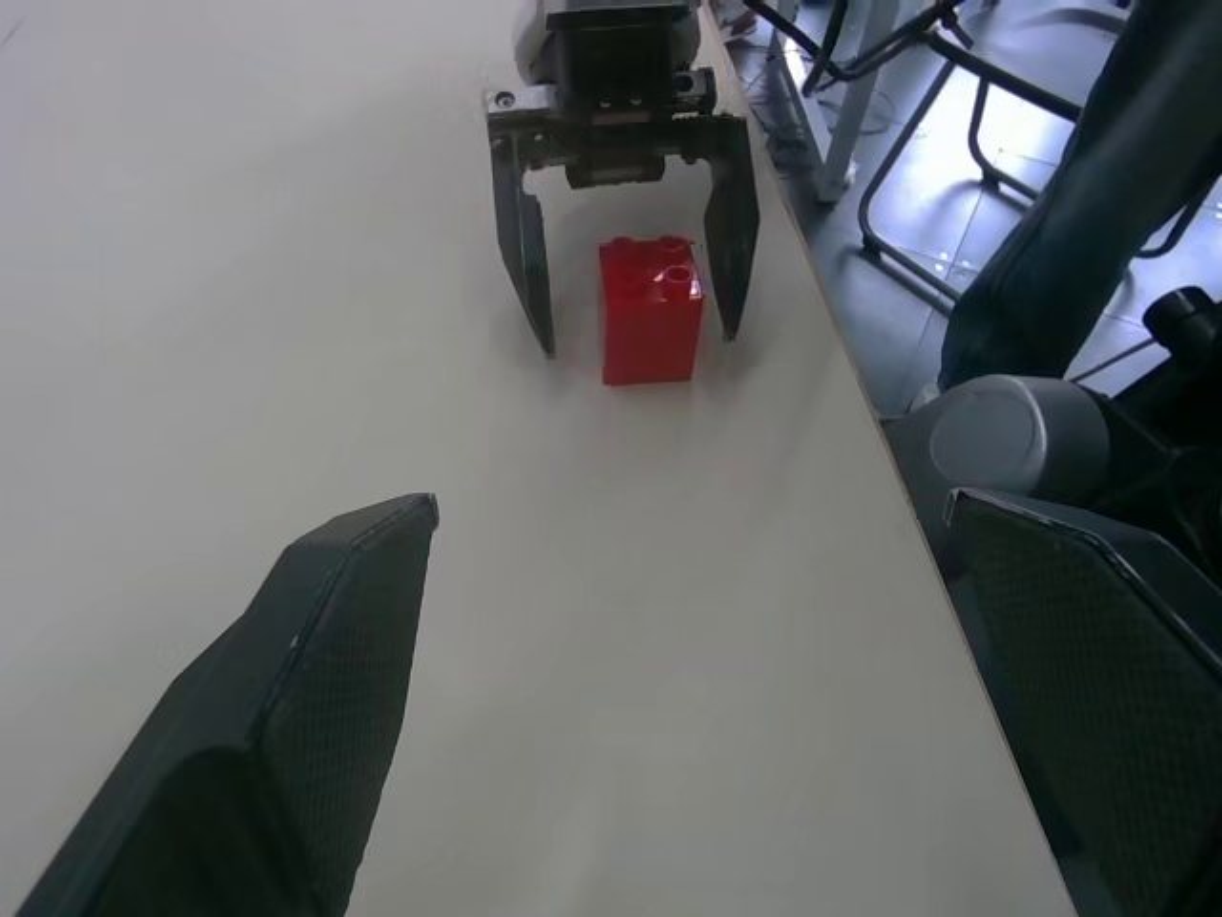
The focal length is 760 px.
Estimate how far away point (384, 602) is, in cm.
8.1
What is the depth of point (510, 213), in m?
0.241
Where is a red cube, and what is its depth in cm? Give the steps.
Location: (648, 312)
Opposite edges: (650, 240), (654, 383)
Apparent size = sqrt((654 - 650)**2 + (383 - 240)**2) = 143 px
Actual size ~ 4.7 cm
Depth = focal length * actual size / apparent size = 760 * 4.7 / 143 = 25.0 cm
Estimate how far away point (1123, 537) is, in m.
0.076
